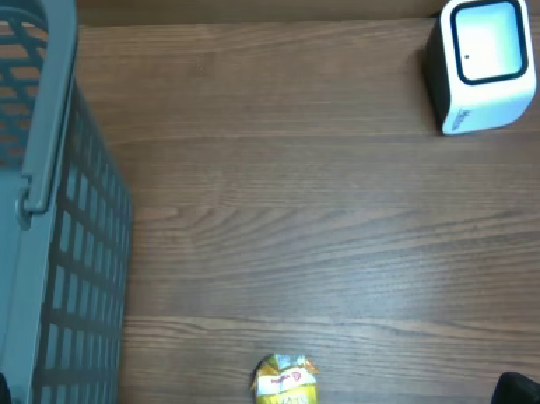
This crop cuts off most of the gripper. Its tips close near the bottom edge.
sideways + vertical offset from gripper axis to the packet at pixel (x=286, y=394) Move 3.9cm to the right and 24.2cm down.
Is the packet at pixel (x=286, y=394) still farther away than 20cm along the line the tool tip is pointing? yep
